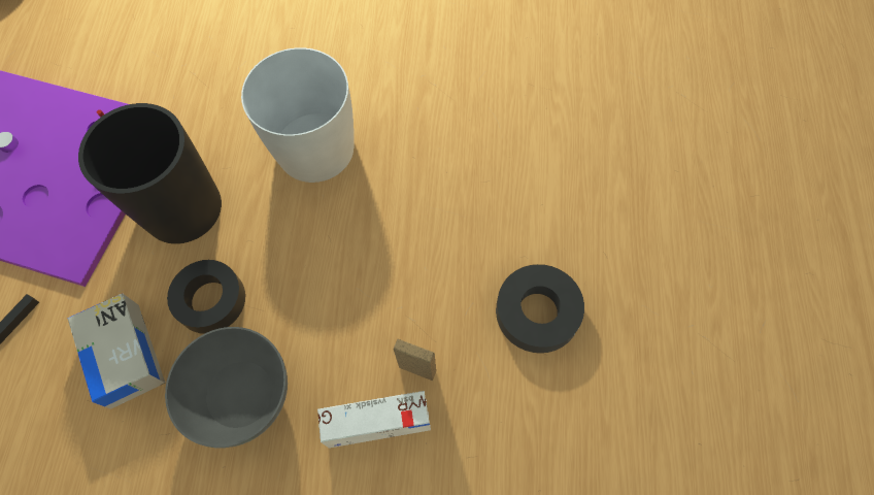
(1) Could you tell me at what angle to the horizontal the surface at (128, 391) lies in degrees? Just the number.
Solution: 89
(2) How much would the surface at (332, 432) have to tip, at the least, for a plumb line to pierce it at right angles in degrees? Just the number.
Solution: 0
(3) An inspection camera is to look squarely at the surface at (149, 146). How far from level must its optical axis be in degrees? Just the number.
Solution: 3
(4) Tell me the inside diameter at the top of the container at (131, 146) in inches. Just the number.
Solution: 3
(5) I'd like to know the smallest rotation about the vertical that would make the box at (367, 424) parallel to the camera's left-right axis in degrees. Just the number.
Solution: 10
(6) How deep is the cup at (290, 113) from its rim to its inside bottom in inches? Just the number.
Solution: 3
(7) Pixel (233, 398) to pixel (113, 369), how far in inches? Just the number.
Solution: 4
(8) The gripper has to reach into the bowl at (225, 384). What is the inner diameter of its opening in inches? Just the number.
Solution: 3
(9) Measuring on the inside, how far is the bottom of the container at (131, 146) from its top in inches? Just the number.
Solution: 4
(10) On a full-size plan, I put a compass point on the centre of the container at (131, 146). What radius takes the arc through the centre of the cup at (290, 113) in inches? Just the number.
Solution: 5
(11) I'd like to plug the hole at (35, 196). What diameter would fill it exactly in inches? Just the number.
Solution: 1
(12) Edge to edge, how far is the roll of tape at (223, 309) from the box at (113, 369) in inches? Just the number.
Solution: 1
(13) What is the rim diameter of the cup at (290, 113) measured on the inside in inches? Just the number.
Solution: 3
